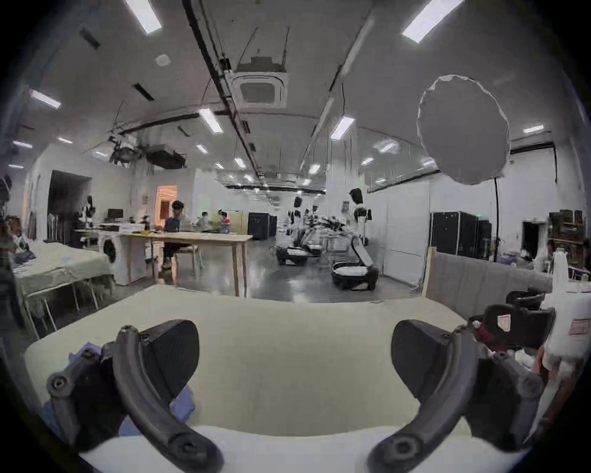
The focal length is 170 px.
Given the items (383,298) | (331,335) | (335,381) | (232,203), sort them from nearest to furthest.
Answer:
(335,381)
(331,335)
(383,298)
(232,203)

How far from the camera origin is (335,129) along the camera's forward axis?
12.494 ft

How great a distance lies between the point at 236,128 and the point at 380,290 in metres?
5.25

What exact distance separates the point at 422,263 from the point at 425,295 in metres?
1.57

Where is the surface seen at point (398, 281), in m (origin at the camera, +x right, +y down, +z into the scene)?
(1.884, 0.811, 2.796)

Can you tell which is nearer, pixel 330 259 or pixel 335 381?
pixel 335 381

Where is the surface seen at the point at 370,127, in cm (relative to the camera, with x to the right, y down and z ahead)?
(287.7, -424.6, 548.9)

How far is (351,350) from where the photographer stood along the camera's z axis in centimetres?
56.2

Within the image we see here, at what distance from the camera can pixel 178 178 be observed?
585.2 centimetres

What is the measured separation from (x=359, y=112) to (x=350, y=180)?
2496mm

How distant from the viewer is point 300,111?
5.05 metres

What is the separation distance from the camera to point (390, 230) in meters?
3.05

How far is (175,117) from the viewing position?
10.521 ft

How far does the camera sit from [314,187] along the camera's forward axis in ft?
28.08

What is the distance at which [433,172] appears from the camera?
5.96 m

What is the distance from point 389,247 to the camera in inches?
120.49

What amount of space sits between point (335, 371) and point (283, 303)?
0.58m

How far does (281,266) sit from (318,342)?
3.32 meters

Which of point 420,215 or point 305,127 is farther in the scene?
point 305,127

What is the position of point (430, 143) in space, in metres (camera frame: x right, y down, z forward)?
(1.130, -0.792, 1.043)

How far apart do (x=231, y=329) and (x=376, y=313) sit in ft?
2.52

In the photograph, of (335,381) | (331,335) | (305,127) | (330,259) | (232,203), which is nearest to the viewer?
(335,381)

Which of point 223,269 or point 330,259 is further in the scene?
point 330,259
